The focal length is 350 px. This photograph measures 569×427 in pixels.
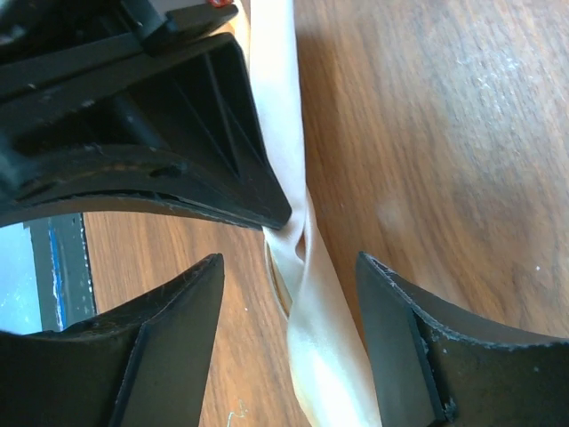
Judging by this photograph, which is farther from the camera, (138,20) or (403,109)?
(403,109)

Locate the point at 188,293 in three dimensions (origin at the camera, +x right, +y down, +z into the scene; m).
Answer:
(-0.029, 0.021, 0.099)

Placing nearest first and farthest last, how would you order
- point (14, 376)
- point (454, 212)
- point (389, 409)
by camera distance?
point (14, 376) → point (389, 409) → point (454, 212)

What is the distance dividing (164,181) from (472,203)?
0.15m

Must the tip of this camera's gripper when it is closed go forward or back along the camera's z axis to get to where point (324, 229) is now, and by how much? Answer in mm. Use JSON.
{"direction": "forward", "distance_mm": 71}

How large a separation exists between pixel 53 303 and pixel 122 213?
0.16 metres

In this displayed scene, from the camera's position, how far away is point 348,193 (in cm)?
21.2

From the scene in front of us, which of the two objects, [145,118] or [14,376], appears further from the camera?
[145,118]

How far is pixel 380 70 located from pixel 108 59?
164mm

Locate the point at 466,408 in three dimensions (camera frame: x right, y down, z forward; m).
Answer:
(0.031, 0.033, 0.061)

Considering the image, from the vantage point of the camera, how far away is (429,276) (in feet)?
0.61

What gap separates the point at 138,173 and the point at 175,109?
3.4 centimetres

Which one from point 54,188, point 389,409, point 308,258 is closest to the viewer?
point 54,188

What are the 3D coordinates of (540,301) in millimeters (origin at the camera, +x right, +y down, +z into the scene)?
(116, 38, 160)

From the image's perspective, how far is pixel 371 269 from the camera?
0.12 metres

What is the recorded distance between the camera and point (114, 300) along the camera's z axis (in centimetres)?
34.4

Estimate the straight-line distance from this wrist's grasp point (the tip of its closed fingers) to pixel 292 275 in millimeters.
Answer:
10

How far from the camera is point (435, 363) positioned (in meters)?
0.07

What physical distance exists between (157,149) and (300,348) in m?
0.11

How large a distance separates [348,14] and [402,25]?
0.119 ft

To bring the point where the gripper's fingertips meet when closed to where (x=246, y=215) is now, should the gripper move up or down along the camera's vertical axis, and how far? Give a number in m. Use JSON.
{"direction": "up", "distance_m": 0.019}

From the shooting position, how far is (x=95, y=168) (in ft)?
0.23

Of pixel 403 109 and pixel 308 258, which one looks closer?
pixel 308 258

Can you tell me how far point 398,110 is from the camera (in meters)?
0.20

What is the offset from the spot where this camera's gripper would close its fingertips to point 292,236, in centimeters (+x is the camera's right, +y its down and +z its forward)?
(0.2, -1.0, 1.1)

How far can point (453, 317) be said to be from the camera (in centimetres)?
8.2

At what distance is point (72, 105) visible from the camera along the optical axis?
66mm
